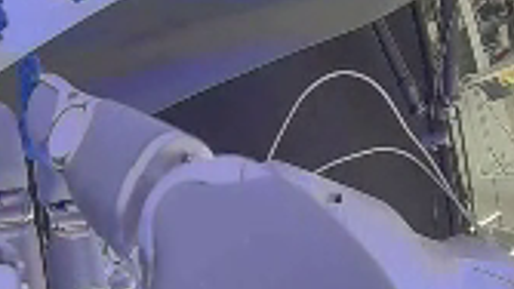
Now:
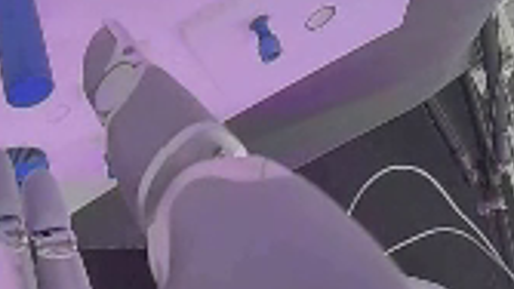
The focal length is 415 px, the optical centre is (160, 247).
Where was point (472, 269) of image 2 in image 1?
[418, 195]
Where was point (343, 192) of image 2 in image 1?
[280, 107]
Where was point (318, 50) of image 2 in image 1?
out of view
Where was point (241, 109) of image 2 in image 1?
out of view
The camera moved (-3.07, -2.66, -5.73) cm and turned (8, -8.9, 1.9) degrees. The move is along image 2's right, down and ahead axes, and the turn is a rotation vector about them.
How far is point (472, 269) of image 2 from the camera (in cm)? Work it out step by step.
In image 1: (418, 195)
Lens distortion: too large to triangulate
Depth ≈ 65.5 cm
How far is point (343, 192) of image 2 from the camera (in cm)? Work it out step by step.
In image 1: (280, 107)
Lens distortion: too large to triangulate
Depth ≈ 74.1 cm
